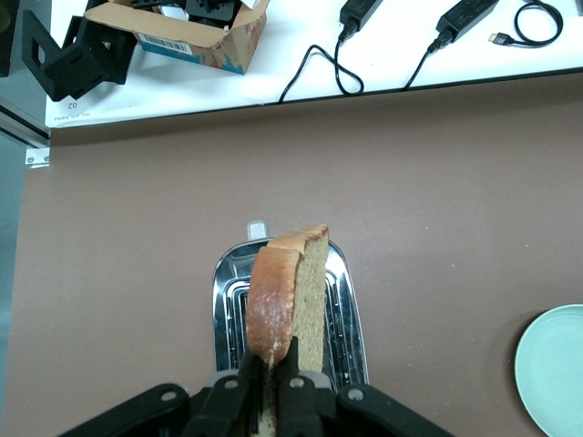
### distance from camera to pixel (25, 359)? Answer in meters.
0.550 m

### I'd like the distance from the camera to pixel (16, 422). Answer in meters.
0.531 m

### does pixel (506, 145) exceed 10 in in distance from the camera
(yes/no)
Yes

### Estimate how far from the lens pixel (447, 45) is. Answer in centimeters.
63.9 cm

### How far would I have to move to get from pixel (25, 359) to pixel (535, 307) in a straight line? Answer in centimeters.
79.2 cm

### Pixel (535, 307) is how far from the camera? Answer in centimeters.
53.0 cm

